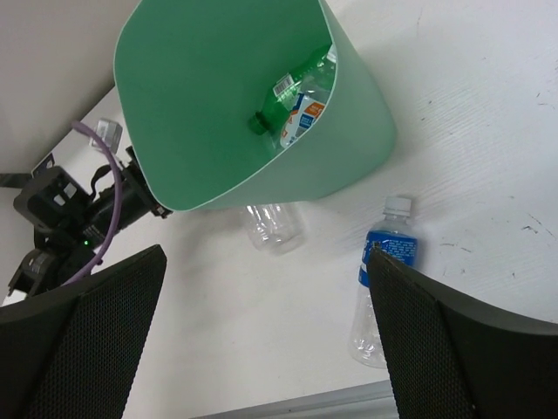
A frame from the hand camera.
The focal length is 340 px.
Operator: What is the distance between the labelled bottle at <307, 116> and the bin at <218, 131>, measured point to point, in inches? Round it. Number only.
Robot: 5
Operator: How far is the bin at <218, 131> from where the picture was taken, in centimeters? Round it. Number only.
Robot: 44
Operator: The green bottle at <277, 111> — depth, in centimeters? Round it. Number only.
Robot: 48
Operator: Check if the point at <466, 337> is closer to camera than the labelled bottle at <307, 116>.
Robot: yes
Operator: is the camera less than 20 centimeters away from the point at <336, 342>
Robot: no
